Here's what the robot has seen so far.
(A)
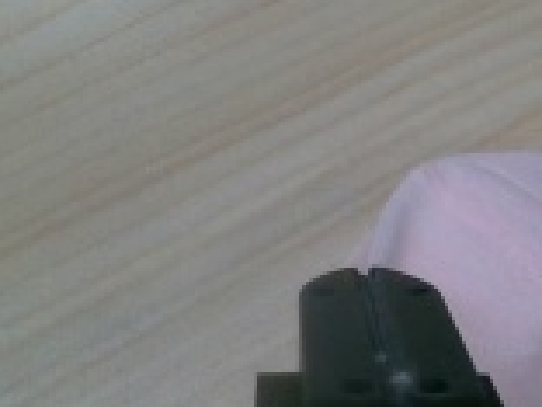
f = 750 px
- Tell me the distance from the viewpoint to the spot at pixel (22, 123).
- 164 mm
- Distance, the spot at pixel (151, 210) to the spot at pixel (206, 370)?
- 36 mm
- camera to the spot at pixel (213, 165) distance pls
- 162 mm
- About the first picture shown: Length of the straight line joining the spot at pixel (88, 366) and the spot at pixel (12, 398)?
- 15 mm
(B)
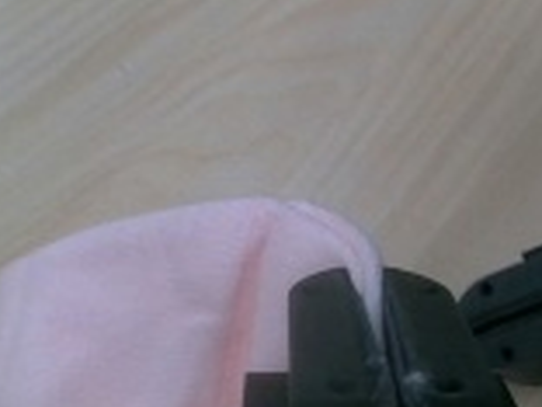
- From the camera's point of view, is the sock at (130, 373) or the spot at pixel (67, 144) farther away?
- The spot at pixel (67, 144)
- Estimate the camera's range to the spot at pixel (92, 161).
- 190 mm
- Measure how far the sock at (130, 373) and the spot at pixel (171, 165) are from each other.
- 58 mm
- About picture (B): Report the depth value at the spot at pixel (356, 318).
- 93 mm
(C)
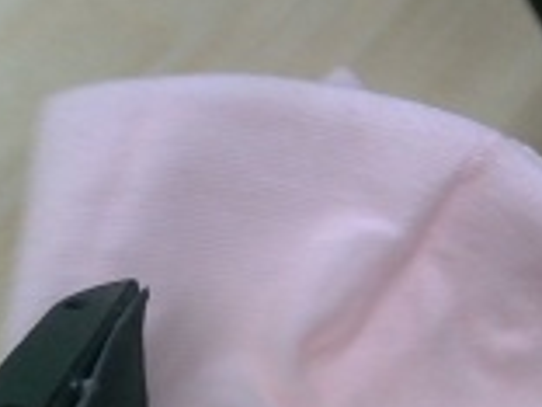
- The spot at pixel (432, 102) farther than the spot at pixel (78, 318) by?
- 77 mm
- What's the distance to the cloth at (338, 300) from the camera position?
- 95 mm
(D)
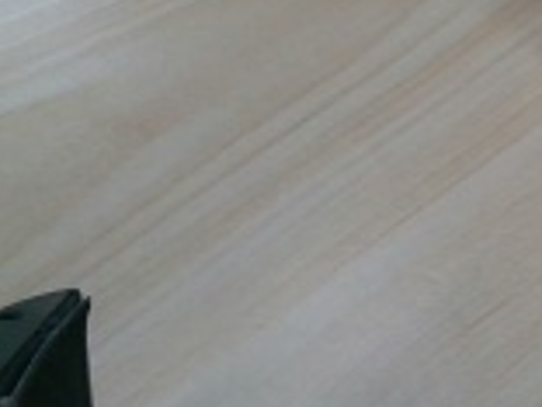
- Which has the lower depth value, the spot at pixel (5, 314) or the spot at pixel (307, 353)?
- The spot at pixel (5, 314)
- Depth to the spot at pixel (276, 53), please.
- 176 mm
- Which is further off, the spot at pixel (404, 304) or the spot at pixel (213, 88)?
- The spot at pixel (213, 88)
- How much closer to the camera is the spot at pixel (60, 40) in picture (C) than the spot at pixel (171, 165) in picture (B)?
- 27 mm
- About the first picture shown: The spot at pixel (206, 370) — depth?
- 141 mm
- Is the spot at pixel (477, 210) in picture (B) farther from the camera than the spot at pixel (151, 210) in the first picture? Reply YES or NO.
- YES
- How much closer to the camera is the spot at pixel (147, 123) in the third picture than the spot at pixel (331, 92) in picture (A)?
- 72 mm
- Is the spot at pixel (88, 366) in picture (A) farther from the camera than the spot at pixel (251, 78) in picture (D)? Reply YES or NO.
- NO
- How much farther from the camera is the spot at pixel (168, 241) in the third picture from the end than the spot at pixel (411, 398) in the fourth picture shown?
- 36 mm
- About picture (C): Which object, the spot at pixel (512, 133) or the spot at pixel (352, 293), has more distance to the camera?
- The spot at pixel (512, 133)
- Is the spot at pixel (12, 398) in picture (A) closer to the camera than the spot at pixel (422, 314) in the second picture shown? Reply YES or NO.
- NO
